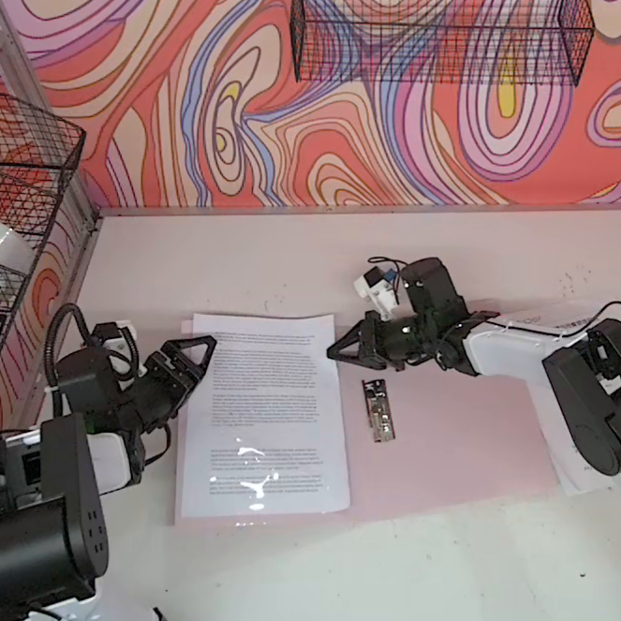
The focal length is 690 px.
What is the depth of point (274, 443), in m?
0.914
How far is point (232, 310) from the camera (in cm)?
107.7
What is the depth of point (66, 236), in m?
1.220
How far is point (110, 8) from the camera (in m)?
0.985
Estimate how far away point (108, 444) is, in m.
0.717
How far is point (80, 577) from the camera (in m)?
0.472
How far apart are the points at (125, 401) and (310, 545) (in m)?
0.292
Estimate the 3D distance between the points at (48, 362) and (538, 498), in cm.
61.3
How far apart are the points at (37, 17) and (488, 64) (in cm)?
66.7
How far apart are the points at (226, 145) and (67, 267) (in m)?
0.355
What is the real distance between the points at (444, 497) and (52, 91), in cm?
84.8
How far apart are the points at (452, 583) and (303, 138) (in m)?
0.727
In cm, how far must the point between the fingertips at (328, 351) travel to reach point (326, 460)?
17.0
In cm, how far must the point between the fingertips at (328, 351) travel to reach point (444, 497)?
26.7
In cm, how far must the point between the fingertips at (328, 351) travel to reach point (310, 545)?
27.3
